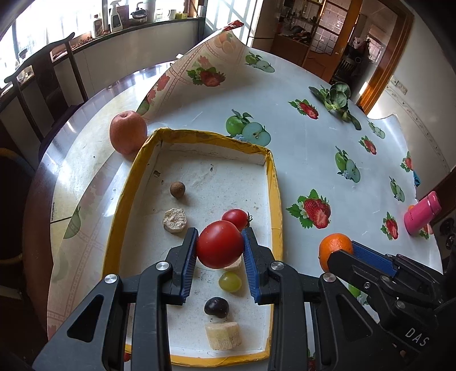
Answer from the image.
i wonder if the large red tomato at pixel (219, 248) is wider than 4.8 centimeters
no
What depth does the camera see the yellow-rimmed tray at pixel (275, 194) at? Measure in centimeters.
about 22.7 centimeters
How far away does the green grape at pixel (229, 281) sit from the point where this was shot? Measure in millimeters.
about 175 millimeters
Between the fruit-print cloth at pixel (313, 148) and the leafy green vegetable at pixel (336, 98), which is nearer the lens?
the fruit-print cloth
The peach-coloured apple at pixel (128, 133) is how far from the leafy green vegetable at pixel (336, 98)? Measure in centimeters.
about 56.6 centimeters
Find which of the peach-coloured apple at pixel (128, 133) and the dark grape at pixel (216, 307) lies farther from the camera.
the peach-coloured apple
